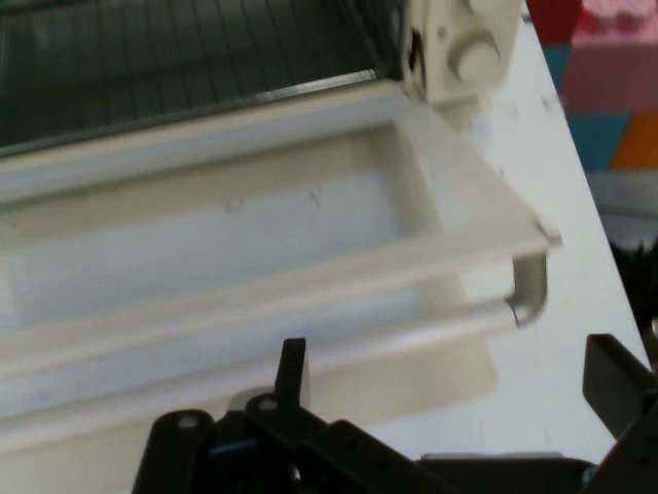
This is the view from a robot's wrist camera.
the surface at [564, 374] range from camera:
435 mm
deeper of the surface at [198, 379] and the surface at [84, 378]:
The surface at [84, 378]
the door at pixel [257, 257] camera distance:
506 mm
